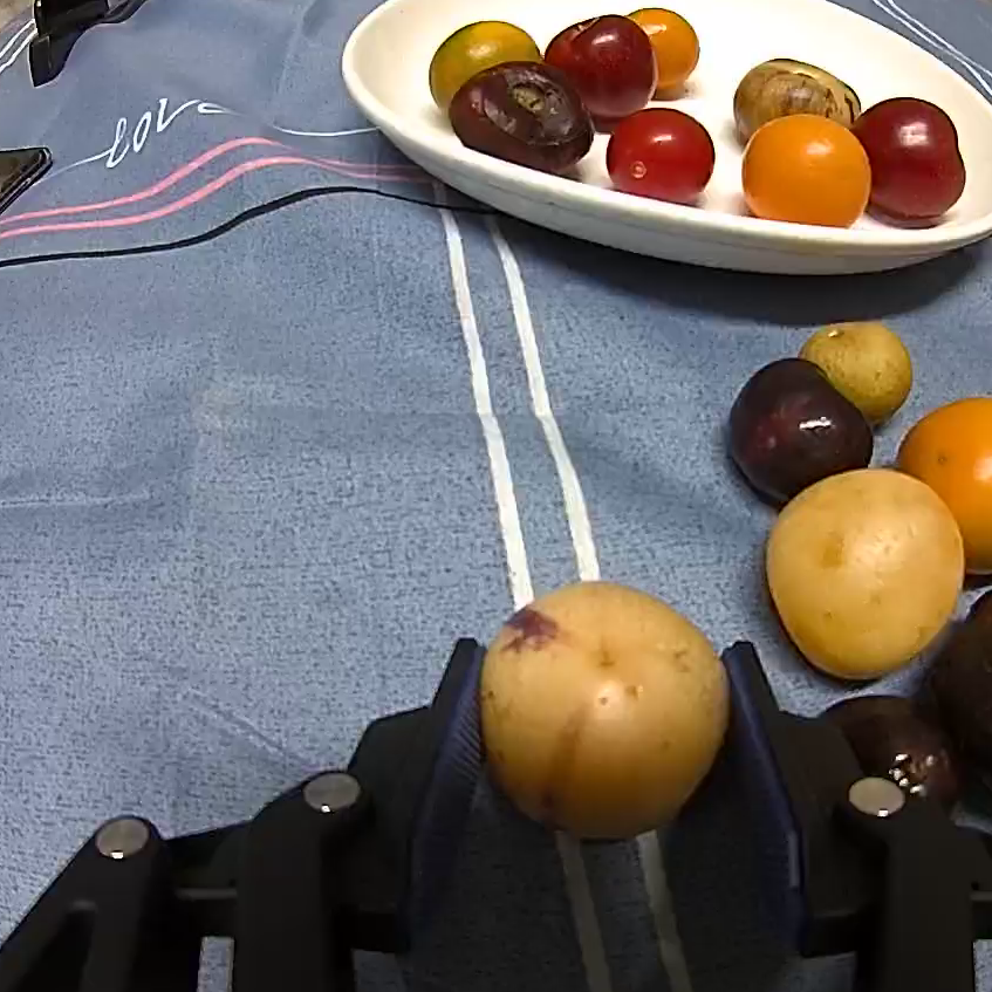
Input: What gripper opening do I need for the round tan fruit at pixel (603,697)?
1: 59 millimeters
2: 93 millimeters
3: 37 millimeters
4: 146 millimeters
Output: 3: 37 millimeters
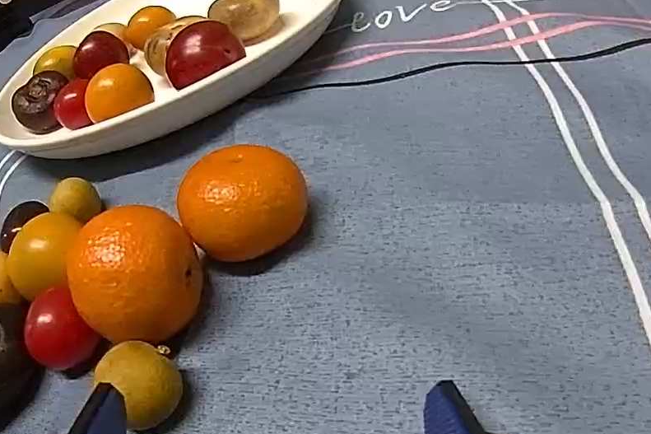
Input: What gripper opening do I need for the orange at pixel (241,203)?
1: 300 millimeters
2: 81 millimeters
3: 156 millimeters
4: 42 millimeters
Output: 4: 42 millimeters
